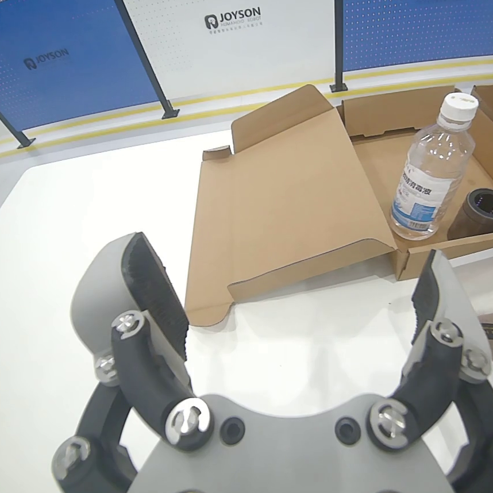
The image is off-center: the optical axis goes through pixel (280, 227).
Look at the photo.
<question>x, y, z in cm of the bottle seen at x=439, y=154 relative to the camera (x right, y down, z forward)?</question>
<answer>(15.2, -8.2, 27.4)</answer>
